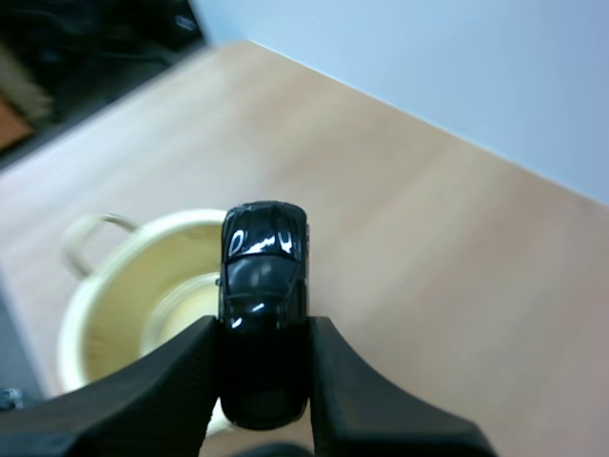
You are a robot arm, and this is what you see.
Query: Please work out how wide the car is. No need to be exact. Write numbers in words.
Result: Three centimetres
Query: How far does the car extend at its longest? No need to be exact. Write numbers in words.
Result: Seven centimetres
